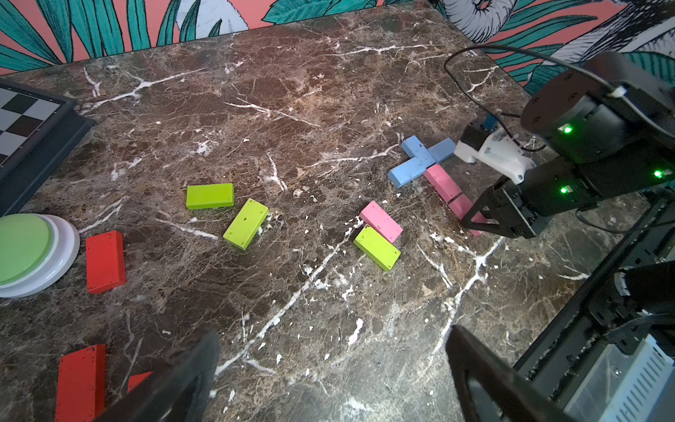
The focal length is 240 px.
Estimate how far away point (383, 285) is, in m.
0.321
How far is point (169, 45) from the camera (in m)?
0.450
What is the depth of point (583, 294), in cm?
35.6
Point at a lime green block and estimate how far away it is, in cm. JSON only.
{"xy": [383, 252], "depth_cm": 32.4}
